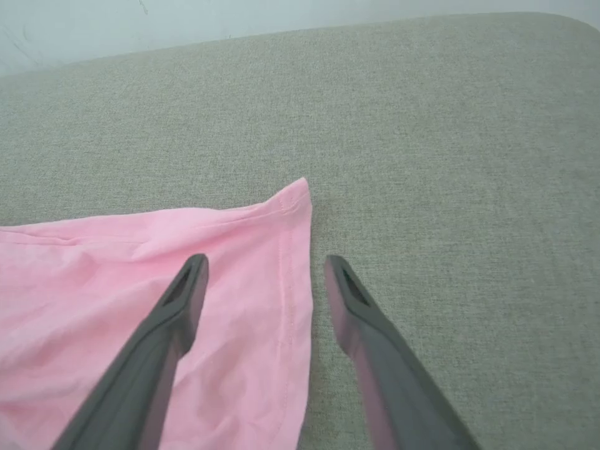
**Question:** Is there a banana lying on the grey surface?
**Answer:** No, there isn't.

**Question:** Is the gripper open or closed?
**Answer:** The gripper is open.

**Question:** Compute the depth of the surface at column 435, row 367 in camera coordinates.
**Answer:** 16.2 cm

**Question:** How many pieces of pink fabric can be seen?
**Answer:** There is one piece of pink fabric.

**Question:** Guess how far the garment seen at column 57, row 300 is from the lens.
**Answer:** 18.0 cm

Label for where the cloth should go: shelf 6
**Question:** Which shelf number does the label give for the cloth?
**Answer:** Shelf 6

